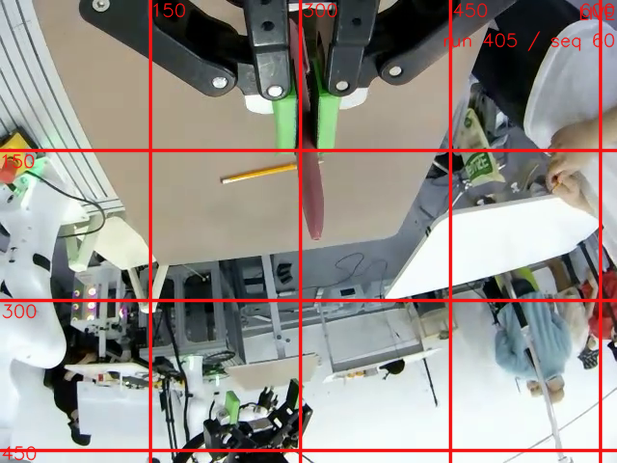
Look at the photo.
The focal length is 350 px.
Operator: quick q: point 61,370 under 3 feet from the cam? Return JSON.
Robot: {"result": false}
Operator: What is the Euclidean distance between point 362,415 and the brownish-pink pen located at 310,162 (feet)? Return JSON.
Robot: {"result_ft": 14.0}
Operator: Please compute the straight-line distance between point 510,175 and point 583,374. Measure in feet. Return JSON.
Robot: {"result_ft": 13.3}
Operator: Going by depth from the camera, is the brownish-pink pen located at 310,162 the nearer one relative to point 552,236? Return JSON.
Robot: {"result": true}
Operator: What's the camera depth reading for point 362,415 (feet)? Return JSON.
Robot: {"result_ft": 12.0}
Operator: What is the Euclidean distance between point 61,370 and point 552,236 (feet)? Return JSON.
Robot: {"result_ft": 10.8}
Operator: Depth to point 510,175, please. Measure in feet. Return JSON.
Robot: {"result_ft": 8.4}
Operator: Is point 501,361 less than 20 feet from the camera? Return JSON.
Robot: {"result": true}
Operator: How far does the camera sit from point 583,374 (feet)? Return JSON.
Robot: {"result_ft": 12.7}
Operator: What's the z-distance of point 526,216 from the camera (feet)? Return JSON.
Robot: {"result_ft": 3.2}
